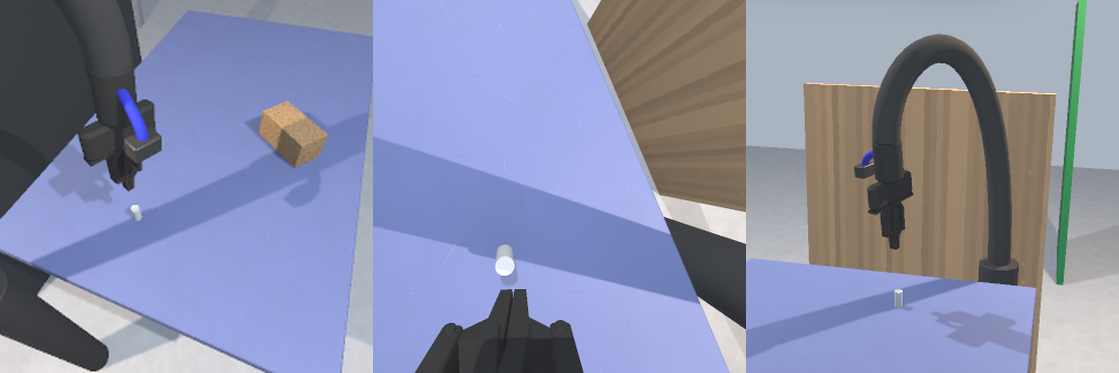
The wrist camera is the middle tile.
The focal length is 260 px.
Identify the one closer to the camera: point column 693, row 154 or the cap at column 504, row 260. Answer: The cap at column 504, row 260
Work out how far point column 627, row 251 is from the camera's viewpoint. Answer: 272 millimetres
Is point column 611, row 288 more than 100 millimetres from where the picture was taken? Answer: Yes
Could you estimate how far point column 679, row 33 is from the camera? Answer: 598 millimetres
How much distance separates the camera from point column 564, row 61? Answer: 243 millimetres
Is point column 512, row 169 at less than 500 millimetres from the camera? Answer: Yes
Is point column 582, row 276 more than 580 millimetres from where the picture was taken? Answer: No
